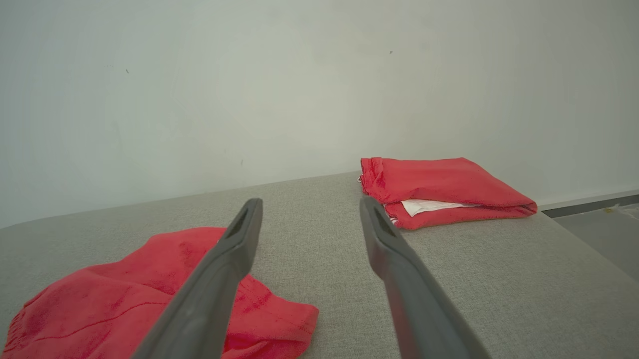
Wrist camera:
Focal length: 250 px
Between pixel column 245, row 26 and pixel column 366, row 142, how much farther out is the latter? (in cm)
13.2 centimeters.
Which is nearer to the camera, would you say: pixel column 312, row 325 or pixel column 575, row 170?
Pixel column 312, row 325.
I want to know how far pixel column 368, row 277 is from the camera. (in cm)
25.6 centimeters.
